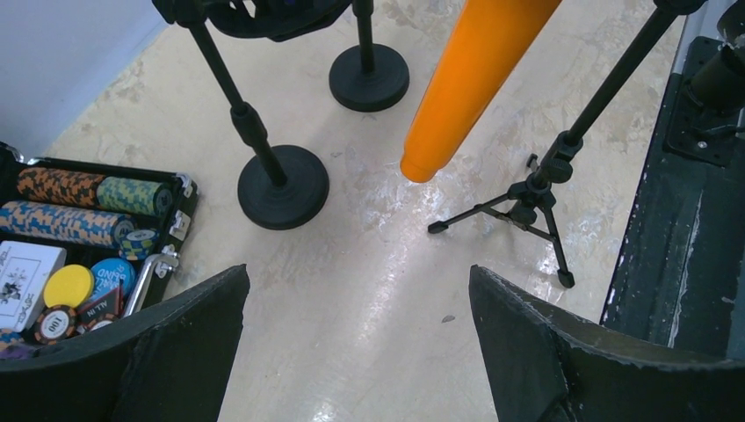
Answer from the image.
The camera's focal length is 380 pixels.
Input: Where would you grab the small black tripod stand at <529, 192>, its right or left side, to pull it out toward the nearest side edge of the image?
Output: right
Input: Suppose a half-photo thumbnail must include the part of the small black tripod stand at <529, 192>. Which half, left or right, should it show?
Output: right
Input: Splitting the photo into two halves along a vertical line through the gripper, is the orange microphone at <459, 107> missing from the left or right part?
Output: left
